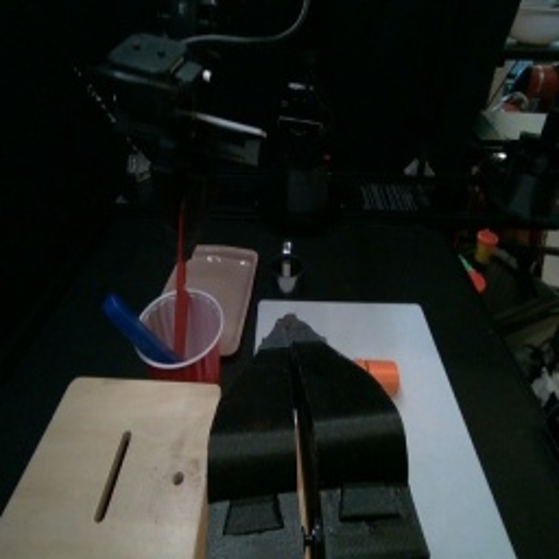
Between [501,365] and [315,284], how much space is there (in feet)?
0.925

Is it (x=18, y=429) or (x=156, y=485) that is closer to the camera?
(x=156, y=485)

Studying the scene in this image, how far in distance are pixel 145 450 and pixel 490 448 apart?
1.236 ft

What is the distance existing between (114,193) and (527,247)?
946mm

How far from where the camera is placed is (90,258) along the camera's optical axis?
1.988ft

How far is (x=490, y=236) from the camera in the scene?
748 mm

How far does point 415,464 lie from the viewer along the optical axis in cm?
7.1

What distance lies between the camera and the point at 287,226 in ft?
2.229

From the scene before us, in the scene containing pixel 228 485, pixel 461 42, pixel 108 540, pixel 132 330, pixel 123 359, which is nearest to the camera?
pixel 228 485

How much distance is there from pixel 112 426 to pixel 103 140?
0.557m

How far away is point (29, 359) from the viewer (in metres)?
0.462

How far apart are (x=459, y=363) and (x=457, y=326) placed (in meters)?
0.062

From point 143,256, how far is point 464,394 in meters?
0.535

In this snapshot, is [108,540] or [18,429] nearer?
[108,540]

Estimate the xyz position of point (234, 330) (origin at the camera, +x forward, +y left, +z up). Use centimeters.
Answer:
(50.4, 6.6, -5.2)

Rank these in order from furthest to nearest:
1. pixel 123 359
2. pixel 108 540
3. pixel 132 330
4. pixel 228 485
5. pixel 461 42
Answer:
pixel 461 42
pixel 123 359
pixel 132 330
pixel 108 540
pixel 228 485

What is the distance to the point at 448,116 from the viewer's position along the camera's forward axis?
0.727 metres

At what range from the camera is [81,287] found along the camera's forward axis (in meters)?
0.558

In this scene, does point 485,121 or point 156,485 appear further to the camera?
point 485,121

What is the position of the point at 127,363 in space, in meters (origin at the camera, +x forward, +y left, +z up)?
(0.462, 0.205, -0.081)

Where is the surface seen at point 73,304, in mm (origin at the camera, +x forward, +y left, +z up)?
(532, 323, -24)

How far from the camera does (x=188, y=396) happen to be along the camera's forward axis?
0.313 m

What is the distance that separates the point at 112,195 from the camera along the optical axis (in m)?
0.737
